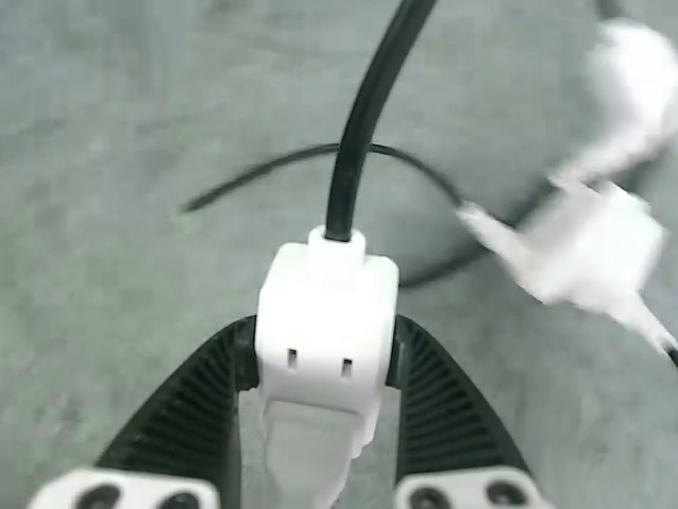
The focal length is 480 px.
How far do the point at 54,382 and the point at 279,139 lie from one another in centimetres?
14.7

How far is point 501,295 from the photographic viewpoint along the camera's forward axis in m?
0.248

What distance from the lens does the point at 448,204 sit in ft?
0.754

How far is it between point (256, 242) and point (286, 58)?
79mm

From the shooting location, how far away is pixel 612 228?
217 millimetres

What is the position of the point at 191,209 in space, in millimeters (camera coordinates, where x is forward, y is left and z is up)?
(208, 62, 18)

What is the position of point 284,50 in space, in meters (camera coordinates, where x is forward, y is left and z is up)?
(0.199, 0.021, 0.082)

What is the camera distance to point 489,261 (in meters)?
0.242

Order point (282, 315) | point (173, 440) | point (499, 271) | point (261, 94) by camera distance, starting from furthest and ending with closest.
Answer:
1. point (499, 271)
2. point (261, 94)
3. point (282, 315)
4. point (173, 440)

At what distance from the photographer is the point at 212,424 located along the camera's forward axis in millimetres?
93

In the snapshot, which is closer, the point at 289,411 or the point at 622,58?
the point at 289,411

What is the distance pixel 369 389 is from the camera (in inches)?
4.68

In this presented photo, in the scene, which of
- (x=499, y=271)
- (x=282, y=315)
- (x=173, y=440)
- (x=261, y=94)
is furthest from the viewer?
(x=499, y=271)

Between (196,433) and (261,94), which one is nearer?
(196,433)

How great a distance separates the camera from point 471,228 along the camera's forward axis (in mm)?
235

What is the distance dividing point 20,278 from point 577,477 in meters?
0.320

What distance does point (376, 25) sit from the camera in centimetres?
20.3

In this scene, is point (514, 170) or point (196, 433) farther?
point (514, 170)

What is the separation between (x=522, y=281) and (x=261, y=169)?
0.127 m

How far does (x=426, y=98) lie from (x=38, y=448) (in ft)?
0.781

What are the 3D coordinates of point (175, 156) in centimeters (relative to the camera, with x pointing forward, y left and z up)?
(20.1, 6.7, 3.9)

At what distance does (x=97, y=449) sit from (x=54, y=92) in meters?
0.159

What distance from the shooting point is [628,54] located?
0.207m
